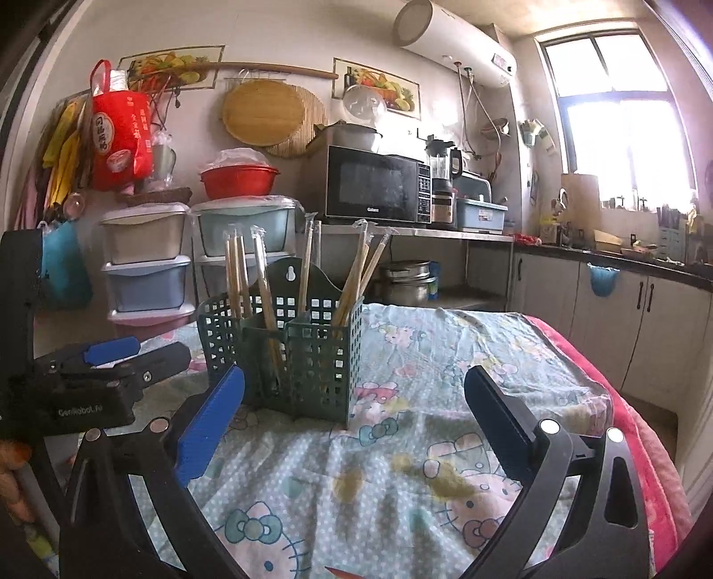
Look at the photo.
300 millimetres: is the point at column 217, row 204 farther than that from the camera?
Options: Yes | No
Yes
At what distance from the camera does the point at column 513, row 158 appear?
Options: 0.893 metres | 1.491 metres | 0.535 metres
1.491 metres
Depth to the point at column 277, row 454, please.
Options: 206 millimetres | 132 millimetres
206 millimetres
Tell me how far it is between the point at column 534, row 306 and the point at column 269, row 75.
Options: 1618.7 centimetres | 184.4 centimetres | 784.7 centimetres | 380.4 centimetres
184.4 centimetres
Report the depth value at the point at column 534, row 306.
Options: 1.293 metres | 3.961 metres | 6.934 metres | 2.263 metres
1.293 metres
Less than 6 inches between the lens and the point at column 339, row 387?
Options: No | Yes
No
